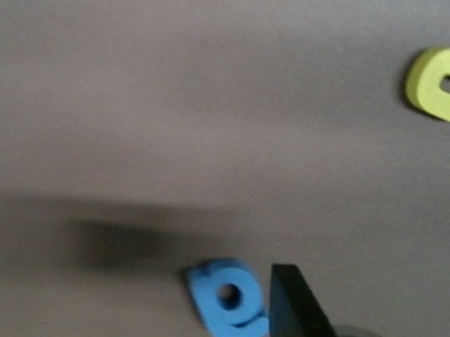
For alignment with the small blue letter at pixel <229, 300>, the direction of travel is right.
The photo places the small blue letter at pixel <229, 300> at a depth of 0.195 m.
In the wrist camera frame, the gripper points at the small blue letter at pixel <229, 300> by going down.
